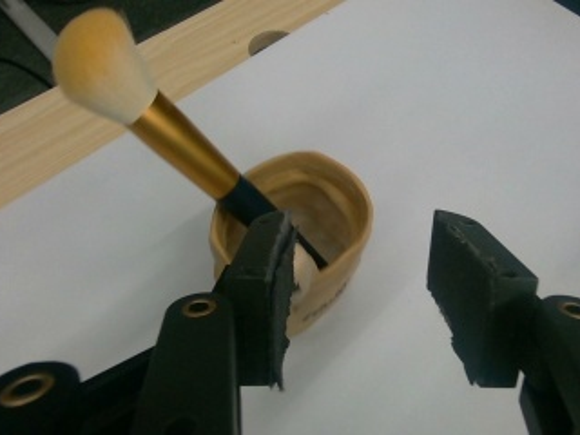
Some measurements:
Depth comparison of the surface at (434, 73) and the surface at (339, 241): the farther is the surface at (434, 73).
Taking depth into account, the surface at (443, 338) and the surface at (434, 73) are 23 cm apart.
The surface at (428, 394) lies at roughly 22 cm from the camera.
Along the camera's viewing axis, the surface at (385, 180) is 28 cm out.
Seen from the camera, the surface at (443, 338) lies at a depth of 23 cm.
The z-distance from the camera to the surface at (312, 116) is 31 cm.
